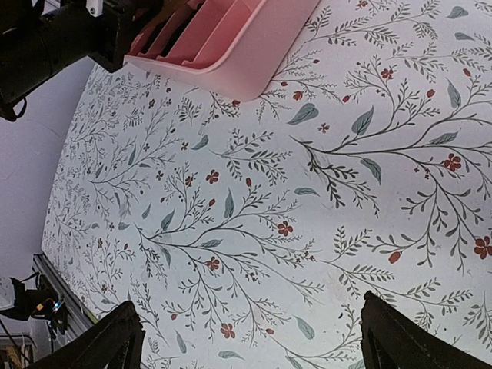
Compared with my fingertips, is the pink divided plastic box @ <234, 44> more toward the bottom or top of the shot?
Top.
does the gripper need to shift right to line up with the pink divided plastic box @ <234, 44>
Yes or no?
No.
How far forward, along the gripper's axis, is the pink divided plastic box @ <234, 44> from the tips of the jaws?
18.0 cm forward.
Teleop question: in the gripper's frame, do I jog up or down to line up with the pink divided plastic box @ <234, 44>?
Up.
